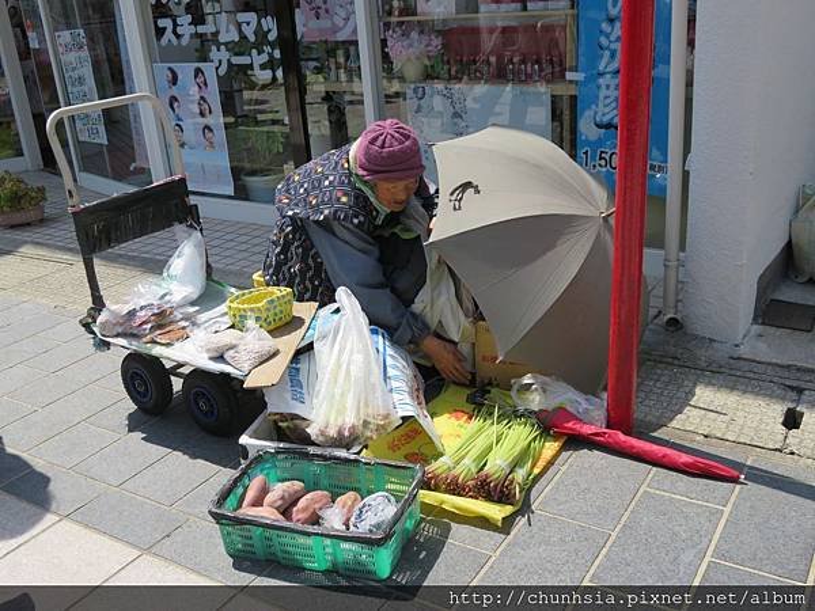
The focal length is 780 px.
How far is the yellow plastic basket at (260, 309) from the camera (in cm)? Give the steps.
Edge pixels: (226, 305), (293, 305)
Physical size ≈ 32.1 cm
Size in the image = 293 - 226 = 67 px
Depth = focal length · physical size / size in the image = 780 · 32.1 / 67 = 373.7 cm
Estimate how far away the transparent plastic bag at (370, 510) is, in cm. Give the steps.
Edge pixels: (352, 512), (396, 512)
Physical size ≈ 15.9 cm
Size in the image = 396 - 352 = 44 px
Depth = focal length · physical size / size in the image = 780 · 15.9 / 44 = 281.9 cm
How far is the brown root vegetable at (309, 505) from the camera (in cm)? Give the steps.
Edge pixels: (294, 523), (327, 491)
Physical size ≈ 17.4 cm
Size in the image = √((327 - 294)² + (523 - 491)²) = 46 px
Depth = focal length · physical size / size in the image = 780 · 17.4 / 46 = 295.0 cm
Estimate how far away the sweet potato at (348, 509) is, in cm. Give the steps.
Edge pixels: (358, 493), (342, 523)
Physical size ≈ 13.1 cm
Size in the image = √((358 - 342)² + (523 - 493)²) = 34 px
Depth = focal length · physical size / size in the image = 780 · 13.1 / 34 = 300.5 cm
